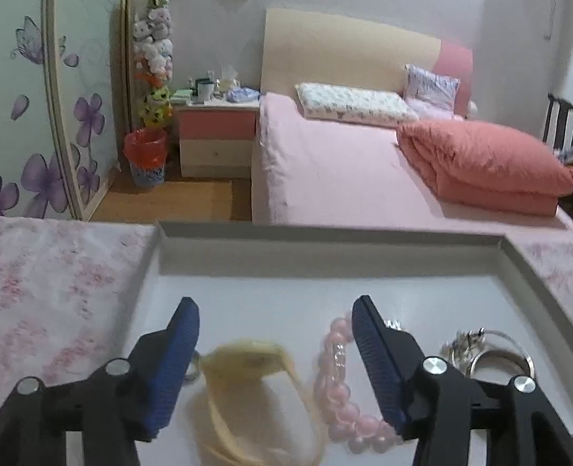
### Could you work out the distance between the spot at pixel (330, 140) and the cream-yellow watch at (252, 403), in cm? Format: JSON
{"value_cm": 132.0}

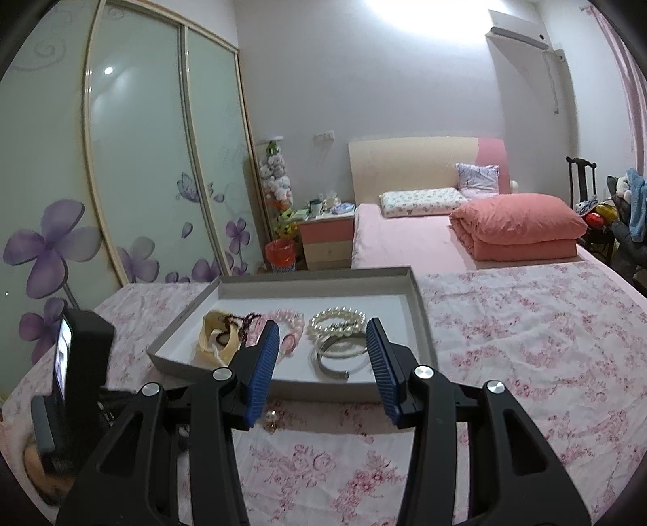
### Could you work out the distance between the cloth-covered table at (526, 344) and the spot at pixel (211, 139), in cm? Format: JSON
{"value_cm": 193.4}

